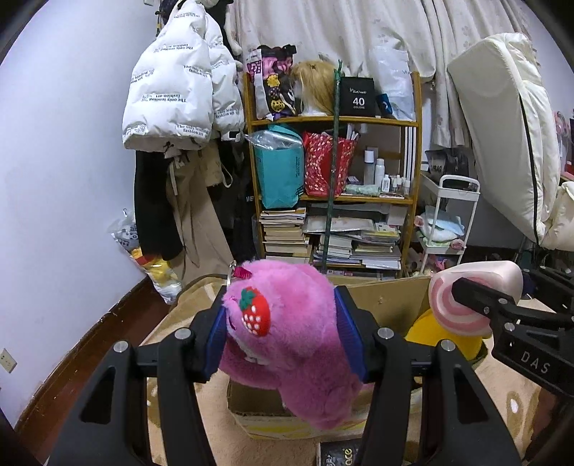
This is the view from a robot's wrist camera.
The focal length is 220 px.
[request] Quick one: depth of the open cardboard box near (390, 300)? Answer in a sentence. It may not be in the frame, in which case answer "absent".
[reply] Relative to the camera, the open cardboard box near (390, 300) sits at a depth of 25.6 centimeters.
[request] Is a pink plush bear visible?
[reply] Yes.
